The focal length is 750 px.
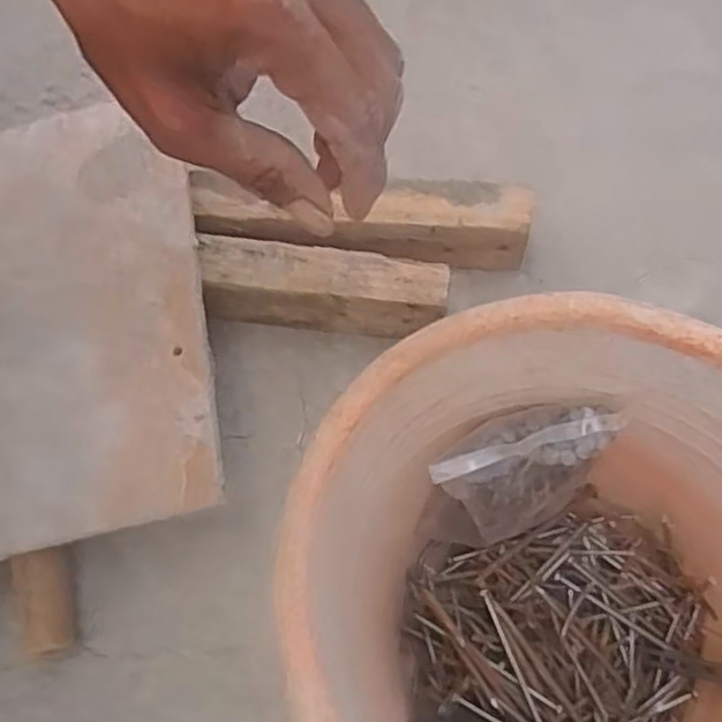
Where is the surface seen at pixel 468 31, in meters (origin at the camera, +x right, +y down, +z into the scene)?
(0.106, -0.316, 0.728)

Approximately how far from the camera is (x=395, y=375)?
0.344m

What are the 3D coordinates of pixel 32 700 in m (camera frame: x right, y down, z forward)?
(-0.207, 0.217, 0.491)

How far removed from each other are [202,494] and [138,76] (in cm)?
27.0

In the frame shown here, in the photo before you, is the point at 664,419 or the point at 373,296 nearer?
the point at 664,419

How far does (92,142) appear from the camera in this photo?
0.548 m

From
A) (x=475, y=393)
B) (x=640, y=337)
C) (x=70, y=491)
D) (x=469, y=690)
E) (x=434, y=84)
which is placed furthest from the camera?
(x=434, y=84)

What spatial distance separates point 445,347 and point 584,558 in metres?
0.202

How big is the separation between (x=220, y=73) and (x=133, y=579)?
36.6 centimetres

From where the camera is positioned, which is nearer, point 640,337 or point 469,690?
point 640,337

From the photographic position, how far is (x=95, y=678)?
49.5 centimetres

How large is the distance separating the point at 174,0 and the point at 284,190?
70 millimetres

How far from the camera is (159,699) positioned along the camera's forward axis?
49.1 centimetres

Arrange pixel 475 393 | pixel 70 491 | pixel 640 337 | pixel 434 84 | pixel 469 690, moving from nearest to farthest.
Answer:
pixel 640 337 < pixel 475 393 < pixel 469 690 < pixel 70 491 < pixel 434 84

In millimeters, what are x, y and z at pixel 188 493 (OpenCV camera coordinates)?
(-104, 81, 469)

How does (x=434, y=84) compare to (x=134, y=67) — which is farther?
(x=434, y=84)

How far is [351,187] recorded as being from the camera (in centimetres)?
28.6

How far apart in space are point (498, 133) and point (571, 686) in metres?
0.454

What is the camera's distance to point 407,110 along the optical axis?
67.7cm

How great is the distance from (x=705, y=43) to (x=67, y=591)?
72.2 centimetres

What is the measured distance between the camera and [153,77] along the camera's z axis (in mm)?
262

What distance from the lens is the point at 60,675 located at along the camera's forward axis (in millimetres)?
495

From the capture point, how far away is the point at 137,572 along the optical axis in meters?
0.510
